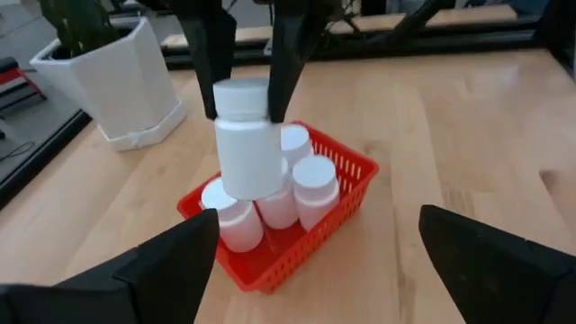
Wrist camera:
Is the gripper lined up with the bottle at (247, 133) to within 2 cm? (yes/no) no
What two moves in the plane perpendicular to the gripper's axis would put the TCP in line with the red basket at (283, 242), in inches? Move the gripper 0.7 in to the left and 4.3 in down.
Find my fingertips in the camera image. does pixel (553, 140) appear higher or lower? Pixel (553, 140) is higher in the camera image.
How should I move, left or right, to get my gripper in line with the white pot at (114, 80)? My answer: left.
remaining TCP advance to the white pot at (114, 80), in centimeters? Approx. 26.8 cm.
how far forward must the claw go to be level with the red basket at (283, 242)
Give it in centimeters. About 13.9 cm.
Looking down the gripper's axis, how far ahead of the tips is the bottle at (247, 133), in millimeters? Roughly 61 mm.
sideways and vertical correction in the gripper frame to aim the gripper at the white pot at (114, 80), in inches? To line the gripper up with the white pot at (114, 80) in its own frame, it should move 8.9 in to the left and 1.3 in up.
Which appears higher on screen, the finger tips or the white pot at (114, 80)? In the image, the white pot at (114, 80) appears higher than the finger tips.
